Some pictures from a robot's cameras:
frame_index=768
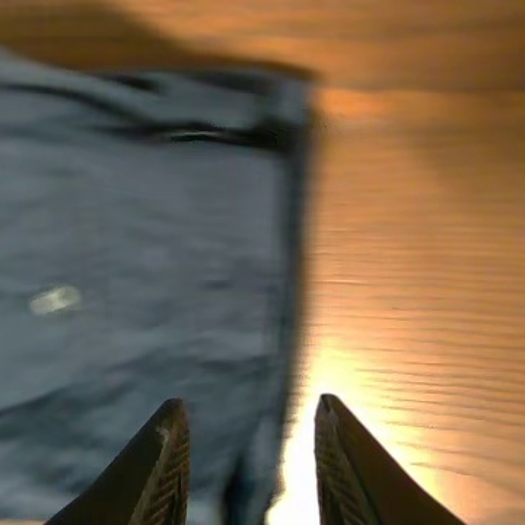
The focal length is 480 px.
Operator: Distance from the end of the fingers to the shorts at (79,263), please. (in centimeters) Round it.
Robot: 22 centimetres
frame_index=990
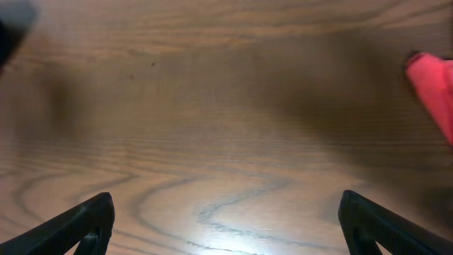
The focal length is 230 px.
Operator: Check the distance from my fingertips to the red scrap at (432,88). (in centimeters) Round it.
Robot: 27 centimetres
